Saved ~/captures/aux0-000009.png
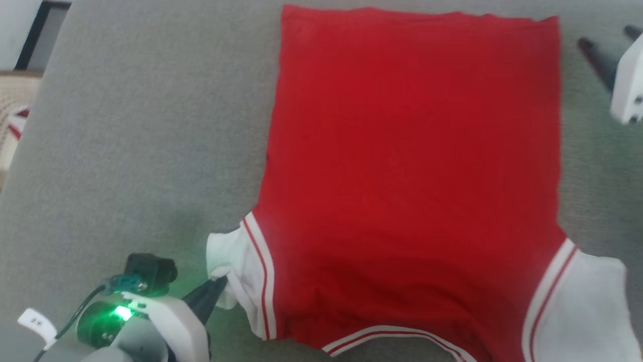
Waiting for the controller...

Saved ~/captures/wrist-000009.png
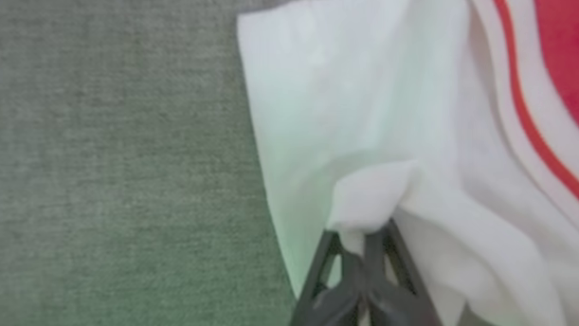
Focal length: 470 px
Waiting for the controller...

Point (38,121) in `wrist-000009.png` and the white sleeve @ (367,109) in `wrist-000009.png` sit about 7.5 cm from each other.
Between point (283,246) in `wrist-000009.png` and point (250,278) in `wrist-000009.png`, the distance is 1.1 cm.
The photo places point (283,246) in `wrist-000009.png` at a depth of 11.1 cm.
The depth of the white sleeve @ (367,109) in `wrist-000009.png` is 10.7 cm.
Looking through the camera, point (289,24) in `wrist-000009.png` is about 11.0 cm away.
